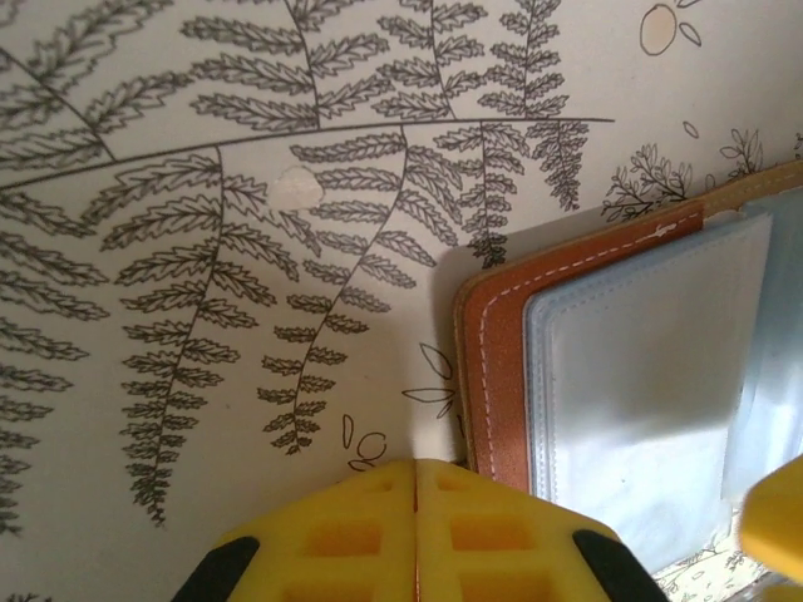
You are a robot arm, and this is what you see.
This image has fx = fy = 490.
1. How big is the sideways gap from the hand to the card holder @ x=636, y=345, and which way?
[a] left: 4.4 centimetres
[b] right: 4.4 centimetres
b
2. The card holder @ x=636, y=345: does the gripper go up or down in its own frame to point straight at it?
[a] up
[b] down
a
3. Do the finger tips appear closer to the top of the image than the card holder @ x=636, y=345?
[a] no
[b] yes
a
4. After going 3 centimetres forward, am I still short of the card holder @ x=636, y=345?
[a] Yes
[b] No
b
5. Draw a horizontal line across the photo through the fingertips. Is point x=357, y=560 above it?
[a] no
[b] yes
a
